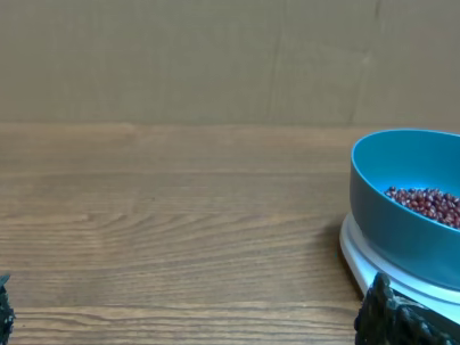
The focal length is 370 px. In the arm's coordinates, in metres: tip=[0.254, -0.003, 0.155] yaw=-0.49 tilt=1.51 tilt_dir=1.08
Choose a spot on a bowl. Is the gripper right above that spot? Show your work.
Bowl: at (458, 216)
Where the gripper would land: below the picture
Error right in the picture ≈ 0.238 m
Error up in the picture ≈ 0.194 m
Picture right, in the arm's axes = (cos(yaw), sin(yaw)) = (cos(-0.49), sin(-0.49)) = (0.882, -0.471)
Picture up, in the arm's axes = (-sin(yaw), cos(yaw)) = (0.471, 0.882)
Move = error right × picture right + error up × picture up = 0.238 × (0.882, -0.471) + 0.194 × (0.471, 0.882) = (0.301, 0.059) m
New position = tip + move = (0.254, -0.003) + (0.301, 0.059) = (0.555, 0.056) m
Length of the move = √(0.301² + 0.059²) = 0.307 m
Lined up (within 0.02 m)? 0.307 ≥ 0.02, so no
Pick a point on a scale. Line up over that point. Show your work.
Scale: at (419, 289)
Where the gripper would land: below the picture
Error right in the picture ≈ 0.175 m
Error up in the picture ≈ 0.129 m
Picture right, in the arm's axes = (cos(yaw), sin(yaw)) = (cos(-0.49), sin(-0.49)) = (0.882, -0.471)
Picture up, in the arm's axes = (-sin(yaw), cos(yaw)) = (0.471, 0.882)
Move = error right × picture right + error up × picture up = 0.175 × (0.882, -0.471) + 0.129 × (0.471, 0.882) = (0.215, 0.031) m
New position = tip + move = (0.254, -0.003) + (0.215, 0.031) = (0.469, 0.028) m
Length of the move = √(0.215² + 0.031²) = 0.217 m
Lined up to begin with (within 0.02 m)? 0.217 ≥ 0.02, so no
